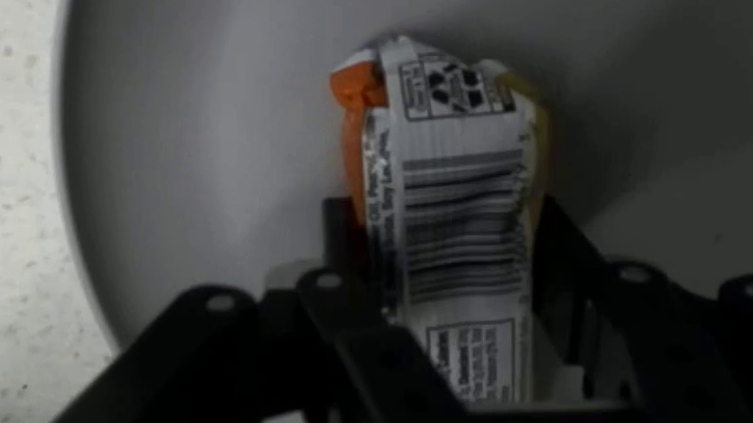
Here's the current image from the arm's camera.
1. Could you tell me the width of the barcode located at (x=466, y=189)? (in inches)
approximately 0.9 inches
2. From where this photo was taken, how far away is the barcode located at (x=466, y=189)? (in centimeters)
approximately 14.6 centimeters
